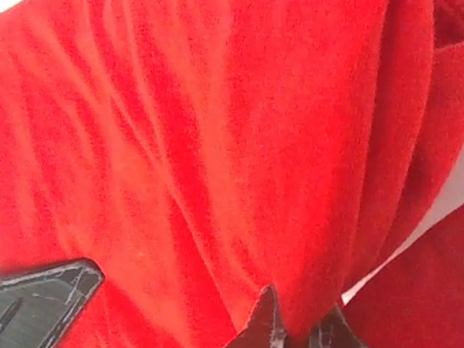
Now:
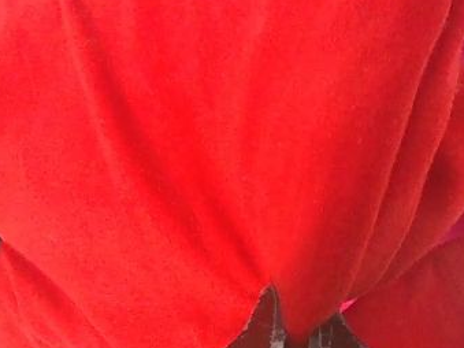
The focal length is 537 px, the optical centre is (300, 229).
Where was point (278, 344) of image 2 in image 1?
on the gripper
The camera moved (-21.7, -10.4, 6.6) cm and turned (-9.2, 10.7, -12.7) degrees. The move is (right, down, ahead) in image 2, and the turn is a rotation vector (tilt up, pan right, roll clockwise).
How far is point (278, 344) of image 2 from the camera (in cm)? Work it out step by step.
Same point in image 1: it moves with the camera, so can't triangulate
Depth ≈ 10.0 cm
